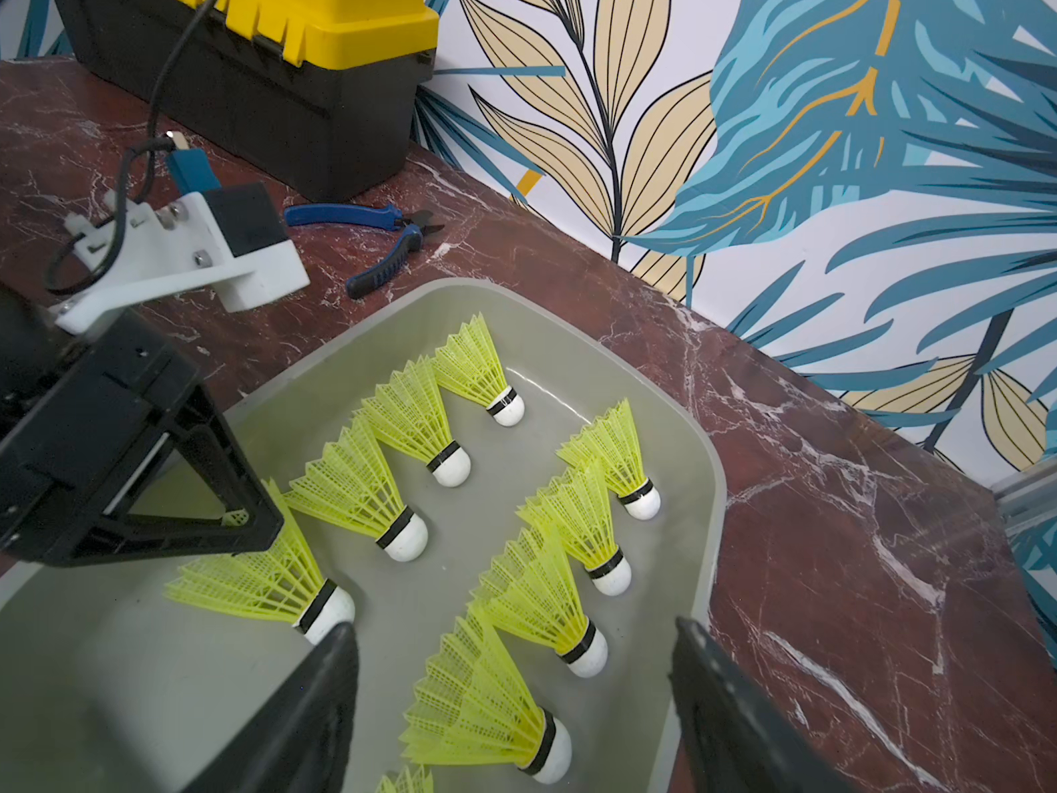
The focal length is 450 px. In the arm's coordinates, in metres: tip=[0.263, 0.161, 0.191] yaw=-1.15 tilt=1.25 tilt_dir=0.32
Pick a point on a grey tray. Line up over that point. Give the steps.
Grey tray: at (95, 685)
Spot straight below the gripper: (413, 756)
Gap right in the image ≈ -0.140 m
Gap up in the image ≈ 0.019 m
Image right, in the arm's axes = (cos(yaw), sin(yaw)) = (cos(-1.15), sin(-1.15)) = (0.408, -0.913)
Image up, in the arm's axes = (-sin(yaw), cos(yaw)) = (0.913, 0.408)
Move = gap right × image right + gap up × image up = -0.140 × (0.408, -0.913) + 0.019 × (0.913, 0.408) = (-0.040, 0.136) m
Goal = tip + move = (0.263, 0.161) + (-0.040, 0.136) = (0.223, 0.297) m
Length of the move = √((-0.040)² + 0.136²) = 0.142 m
Already lined up (within 0.02 m)? 0.142 ≥ 0.02, so no
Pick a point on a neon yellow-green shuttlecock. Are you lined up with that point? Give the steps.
Neon yellow-green shuttlecock: at (344, 490)
Spot straight below the gripper: (413, 756)
Gap right in the image ≈ -0.057 m
Gap up in the image ≈ 0.102 m
Image right, in the arm's axes = (cos(yaw), sin(yaw)) = (cos(-1.15), sin(-1.15)) = (0.408, -0.913)
Image up, in the arm's axes = (-sin(yaw), cos(yaw)) = (0.913, 0.408)
Move = gap right × image right + gap up × image up = -0.057 × (0.408, -0.913) + 0.102 × (0.913, 0.408) = (0.070, 0.094) m
Goal = tip + move = (0.263, 0.161) + (0.070, 0.094) = (0.333, 0.255) m
Length of the move = √(0.070² + 0.094²) = 0.117 m
Lined up (within 0.02 m)? 0.117 ≥ 0.02, so no
